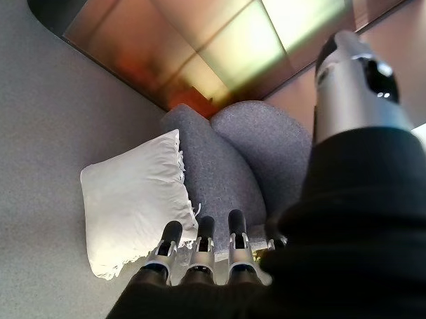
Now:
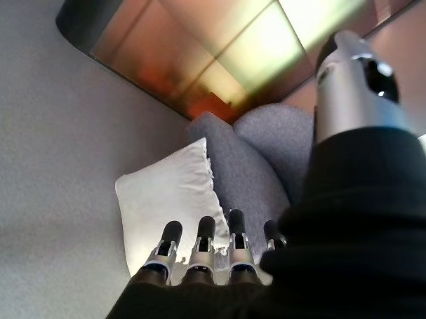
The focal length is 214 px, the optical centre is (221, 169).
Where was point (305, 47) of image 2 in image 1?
[286, 48]
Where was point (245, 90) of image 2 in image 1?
[226, 86]
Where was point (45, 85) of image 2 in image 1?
[9, 65]
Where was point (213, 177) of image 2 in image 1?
[184, 170]
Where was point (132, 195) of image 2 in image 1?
[97, 185]
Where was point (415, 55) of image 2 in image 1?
[389, 63]
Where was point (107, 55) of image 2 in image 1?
[82, 39]
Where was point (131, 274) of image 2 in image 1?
[92, 268]
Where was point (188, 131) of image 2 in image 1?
[162, 122]
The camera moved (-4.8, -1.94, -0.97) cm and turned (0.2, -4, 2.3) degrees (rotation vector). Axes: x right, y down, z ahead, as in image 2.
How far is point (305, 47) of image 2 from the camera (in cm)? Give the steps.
Same point in image 1: (286, 48)
Lens distortion: small
With the camera's turn undone = (286, 48) rotated by (-0.2, 4, -2.3) degrees = (297, 43)
Shift in x = 297 - 305 = -8 px, too small to triangulate
Depth by eye: about 139.1 cm
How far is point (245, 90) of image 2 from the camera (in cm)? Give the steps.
Same point in image 1: (226, 86)
Lens distortion: small
With the camera's turn undone = (226, 86) rotated by (-0.2, 4, -2.3) degrees = (238, 86)
Shift in x = 238 - 245 = -7 px, too small to triangulate
Depth by eye: about 154.6 cm
